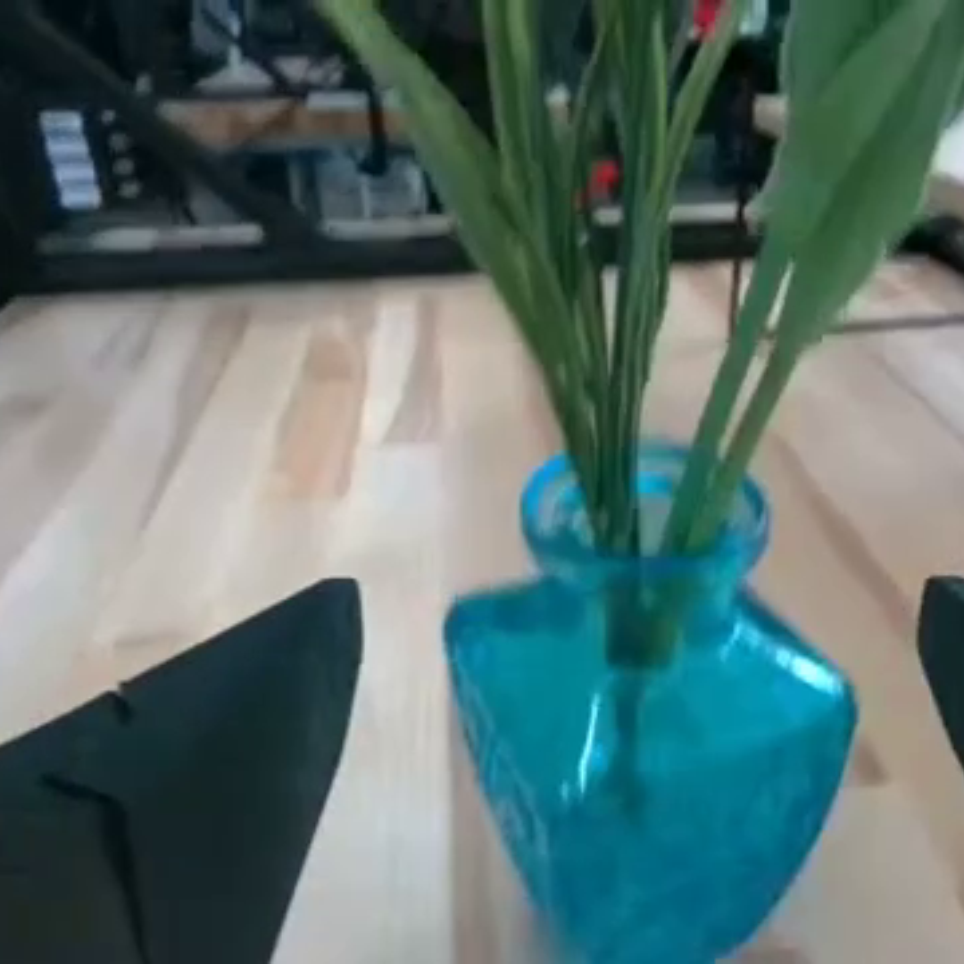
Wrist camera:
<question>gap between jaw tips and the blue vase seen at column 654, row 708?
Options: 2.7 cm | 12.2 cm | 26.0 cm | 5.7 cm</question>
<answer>5.7 cm</answer>
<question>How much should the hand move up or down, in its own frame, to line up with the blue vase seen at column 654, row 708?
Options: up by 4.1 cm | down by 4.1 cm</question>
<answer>down by 4.1 cm</answer>
